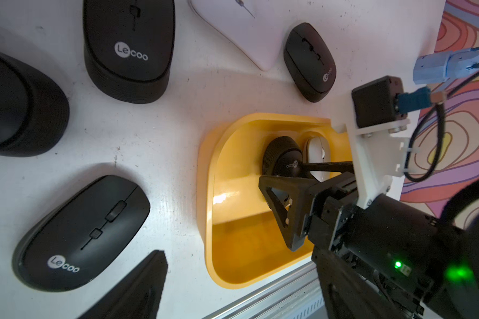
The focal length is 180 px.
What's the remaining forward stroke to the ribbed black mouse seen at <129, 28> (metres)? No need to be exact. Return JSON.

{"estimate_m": 0.09}

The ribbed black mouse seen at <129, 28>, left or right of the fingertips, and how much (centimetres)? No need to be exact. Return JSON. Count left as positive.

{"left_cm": 8}

